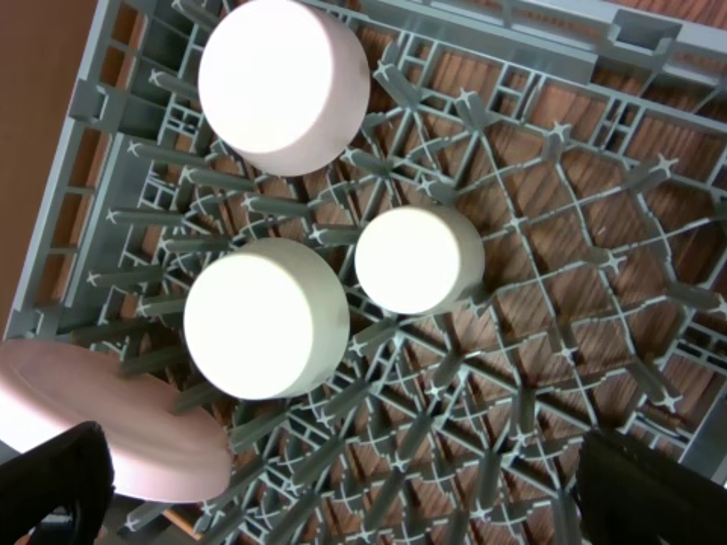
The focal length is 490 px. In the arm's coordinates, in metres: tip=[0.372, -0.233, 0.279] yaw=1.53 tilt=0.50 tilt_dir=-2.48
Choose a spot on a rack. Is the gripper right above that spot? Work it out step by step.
Rack: at (589, 273)
Going straight down, the gripper lands at: (469, 302)
Gap right in the picture: about 0.078 m
Gap up in the picture: about 0.022 m
Picture right, in the arm's axes = (cos(yaw), sin(yaw)) = (cos(1.53), sin(1.53)) = (0.041, 0.999)
Picture up, in the arm's axes = (-sin(yaw), cos(yaw)) = (-0.999, 0.041)
Move = gap right * picture right + gap up * picture up = 0.078 * (0.041, 0.999) + 0.022 * (-0.999, 0.041) = (-0.019, 0.079) m
Target = tip + move = (0.372, -0.233) + (-0.019, 0.079) = (0.353, -0.154) m
Length of the move = sqrt((-0.019)^2 + 0.079^2) = 0.081 m
Lined up (within 0.02 m)? 0.081 >= 0.02, so no
